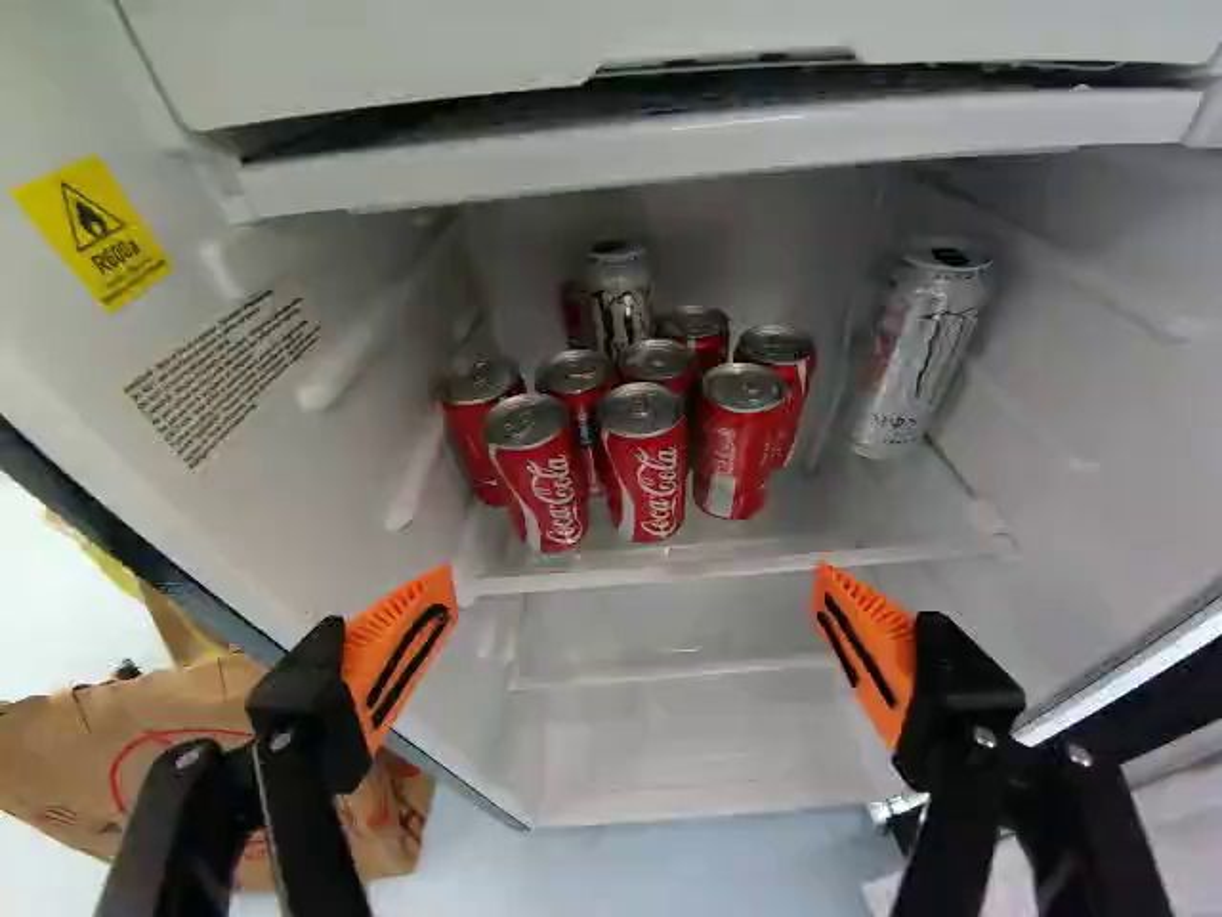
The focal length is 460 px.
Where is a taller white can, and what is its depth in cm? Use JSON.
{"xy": [919, 354], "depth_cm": 30.4}
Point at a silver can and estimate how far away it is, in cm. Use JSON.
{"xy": [617, 298], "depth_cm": 35.1}
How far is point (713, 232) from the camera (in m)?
0.416
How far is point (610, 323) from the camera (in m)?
0.359
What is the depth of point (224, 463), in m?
0.157
